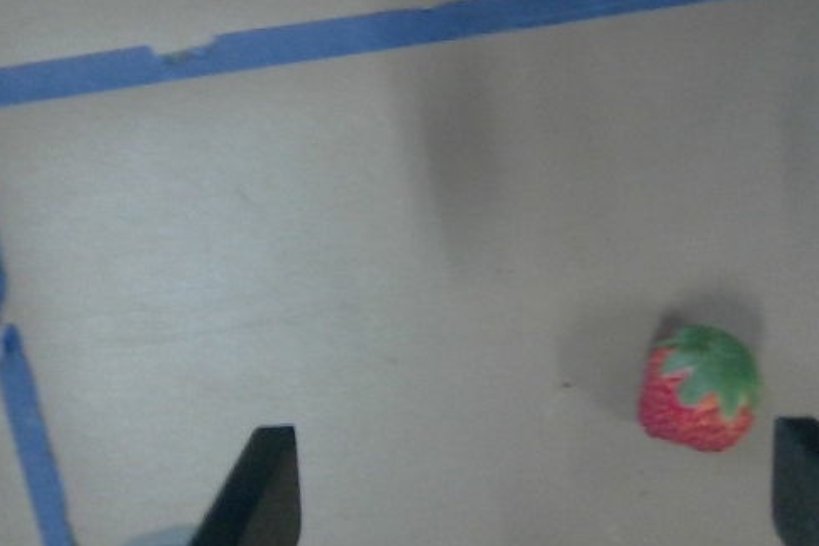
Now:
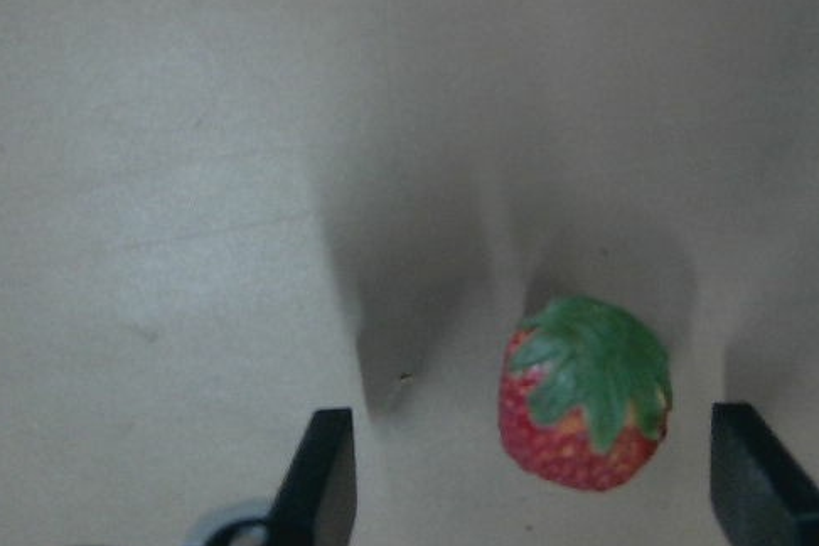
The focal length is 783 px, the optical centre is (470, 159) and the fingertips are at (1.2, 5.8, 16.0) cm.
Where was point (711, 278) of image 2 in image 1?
[773, 313]
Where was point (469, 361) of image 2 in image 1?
[612, 372]
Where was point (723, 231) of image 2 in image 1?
[781, 281]
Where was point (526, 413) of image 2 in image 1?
[673, 399]
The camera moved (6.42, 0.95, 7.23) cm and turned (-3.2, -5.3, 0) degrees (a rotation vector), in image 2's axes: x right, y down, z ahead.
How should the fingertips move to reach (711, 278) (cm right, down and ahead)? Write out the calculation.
Match in image 1: (773, 313)
Lens distortion: small
Corrected for the turn = (773, 313) rotated by (3.2, 5.3, 0) degrees = (856, 273)
Parallax in x = 856 − 711 = 145 px
Pixels from centre = 856 − 470 = 386 px
Depth = (focal length × move right − pixels from centre × move ahead) / parallax = (783 × 6.42 − 386 × 7.23) / 145 = (5026.86 − 2790.78) / 145 = 2236.08 / 145 = 15.4 cm
Right of the camera = (x − centre x) × depth / focal length = (711 − 470) × 15.4 / 783 = 4.7 cm
Down from the camera = (y − centre y) × depth / focal length = (278 − 159) × 15.4 / 783 = 2.3 cm
From the fingertips = (right, down, depth) − fingertips = (4.7, 2.3, 15.4) − (1.2, 5.8, 16.0) = (3.5, -3.5, -0.6) cm
If I closed now, would that point be between the fingertips? no
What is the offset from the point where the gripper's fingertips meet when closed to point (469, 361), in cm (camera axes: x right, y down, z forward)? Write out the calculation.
Match in image 1: (612, 372)
Lens distortion: small
Corrected for the turn = (612, 372) rotated by (3.2, 5.3, 0) degrees = (686, 330)
Parallax in x = 686 − 469 = 217 px
Pixels from centre = 686 − 470 = 216 px
Depth = (focal length × move right − pixels from centre × move ahead) / parallax = (783 × 6.42 − 216 × 7.23) / 217 = (5026.86 − 1561.68) / 217 = 3465.18 / 217 = 16.0 cm
Right of the camera = (x − centre x) × depth / focal length = (469 − 470) × 16.0 / 783 = 0.0 cm
Down from the camera = (y − centre y) × depth / focal length = (361 − 159) × 16.0 / 783 = 4.1 cm
From the fingertips = (right, down, depth) − fingertips = (0.0, 4.1, 16.0) − (1.2, 5.8, 16.0) = (-1.2, -1.7, 0.0) cm
If I closed now, would that point be between the fingertips? maybe
